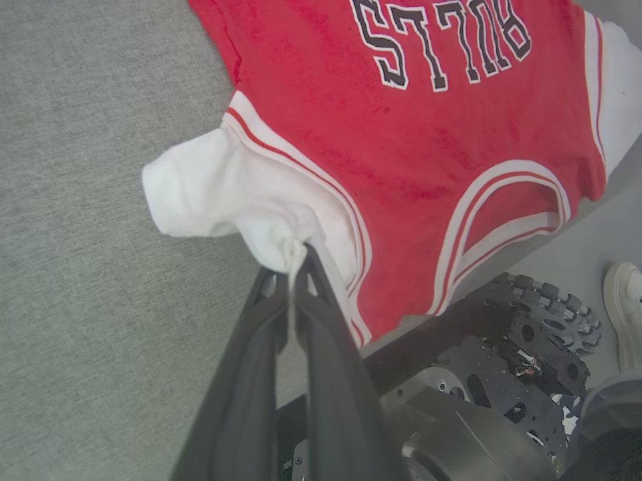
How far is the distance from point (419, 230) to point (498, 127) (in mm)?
109

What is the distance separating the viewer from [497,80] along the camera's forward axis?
24.8cm

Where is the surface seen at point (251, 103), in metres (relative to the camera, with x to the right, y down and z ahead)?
(-0.039, -0.076, 0.177)

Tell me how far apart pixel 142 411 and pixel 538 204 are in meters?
0.30

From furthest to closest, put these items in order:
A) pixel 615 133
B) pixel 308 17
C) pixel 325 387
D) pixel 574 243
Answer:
pixel 574 243
pixel 615 133
pixel 308 17
pixel 325 387

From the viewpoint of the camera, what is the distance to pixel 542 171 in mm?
255

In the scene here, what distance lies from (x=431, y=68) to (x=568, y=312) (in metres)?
0.45

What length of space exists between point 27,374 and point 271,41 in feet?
0.69

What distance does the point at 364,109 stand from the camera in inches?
8.03

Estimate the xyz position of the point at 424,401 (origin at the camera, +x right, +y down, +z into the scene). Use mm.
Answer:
(125, 196, 406)

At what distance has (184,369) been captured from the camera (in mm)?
165

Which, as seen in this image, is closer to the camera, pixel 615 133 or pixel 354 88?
pixel 354 88

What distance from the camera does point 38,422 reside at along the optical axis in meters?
0.14

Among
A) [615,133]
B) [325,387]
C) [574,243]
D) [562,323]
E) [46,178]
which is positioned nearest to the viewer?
[325,387]

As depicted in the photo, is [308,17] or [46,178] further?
[308,17]

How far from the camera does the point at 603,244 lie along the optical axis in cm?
82.1

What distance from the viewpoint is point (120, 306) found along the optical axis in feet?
0.50

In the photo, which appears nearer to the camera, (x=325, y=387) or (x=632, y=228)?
(x=325, y=387)

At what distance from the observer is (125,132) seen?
156 mm

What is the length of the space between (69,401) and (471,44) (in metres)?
0.33

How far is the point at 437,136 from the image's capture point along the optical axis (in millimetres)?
224

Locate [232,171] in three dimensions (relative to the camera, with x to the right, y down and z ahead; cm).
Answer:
(-4.3, -3.4, 15.7)

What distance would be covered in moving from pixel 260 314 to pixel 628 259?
1.11 metres
